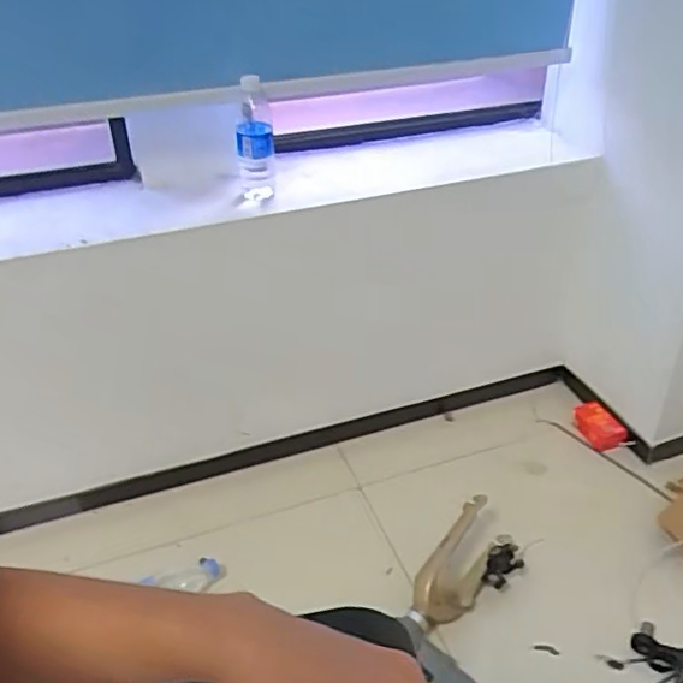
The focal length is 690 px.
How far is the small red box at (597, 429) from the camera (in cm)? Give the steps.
Endpoints: (577, 405), (618, 446)
Real size ~ 12.9 cm
Size in pixels = sqrt((618 - 577)**2 + (446 - 405)**2) = 58 px
Depth = focal length * real size / size in pixels = 690 * 12.9 / 58 = 153.5 cm
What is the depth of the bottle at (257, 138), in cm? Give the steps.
Endpoints: (250, 74), (258, 202)
Real size ~ 22.5 cm
Size in pixels = sqrt((258 - 250)**2 + (202 - 74)**2) = 128 px
Depth = focal length * real size / size in pixels = 690 * 22.5 / 128 = 121.3 cm
